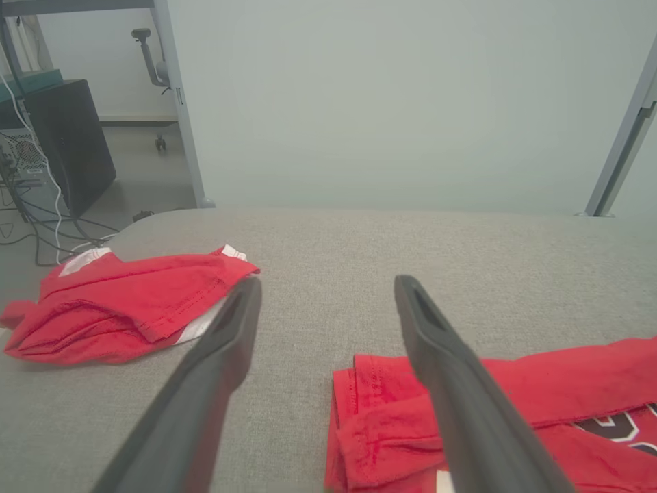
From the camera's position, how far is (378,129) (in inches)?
30.34

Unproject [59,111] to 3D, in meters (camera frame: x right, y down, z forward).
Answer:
(-1.048, -0.528, 1.304)

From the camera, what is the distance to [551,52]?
2.166ft

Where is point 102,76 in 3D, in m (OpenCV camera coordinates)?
(-1.799, -1.359, 2.695)

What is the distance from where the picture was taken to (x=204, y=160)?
0.850 meters

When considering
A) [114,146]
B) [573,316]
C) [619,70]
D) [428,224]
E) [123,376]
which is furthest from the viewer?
[114,146]

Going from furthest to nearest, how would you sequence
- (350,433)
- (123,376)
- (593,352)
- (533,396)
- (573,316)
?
(573,316)
(123,376)
(593,352)
(533,396)
(350,433)

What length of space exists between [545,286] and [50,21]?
11.688 ft

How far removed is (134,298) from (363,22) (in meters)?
0.658

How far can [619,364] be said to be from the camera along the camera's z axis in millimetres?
230

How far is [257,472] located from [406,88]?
735 millimetres

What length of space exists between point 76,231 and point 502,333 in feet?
5.109

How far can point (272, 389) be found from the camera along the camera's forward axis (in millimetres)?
253

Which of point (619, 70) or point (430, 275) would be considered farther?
point (619, 70)

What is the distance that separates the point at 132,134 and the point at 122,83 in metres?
0.420

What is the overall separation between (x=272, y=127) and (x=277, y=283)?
54.0cm

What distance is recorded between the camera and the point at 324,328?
0.989 feet

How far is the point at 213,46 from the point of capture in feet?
2.341

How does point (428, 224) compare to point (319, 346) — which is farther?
point (428, 224)

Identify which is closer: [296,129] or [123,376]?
[123,376]

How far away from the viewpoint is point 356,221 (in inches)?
19.60

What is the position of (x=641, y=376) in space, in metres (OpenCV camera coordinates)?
(0.224, 0.093, 0.223)

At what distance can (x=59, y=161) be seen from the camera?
127.8cm
